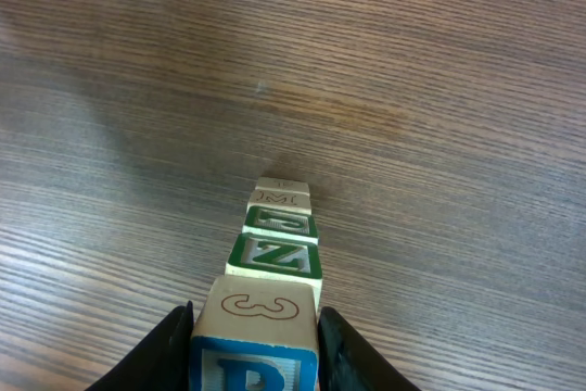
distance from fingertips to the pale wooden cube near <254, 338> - 1.5 cm
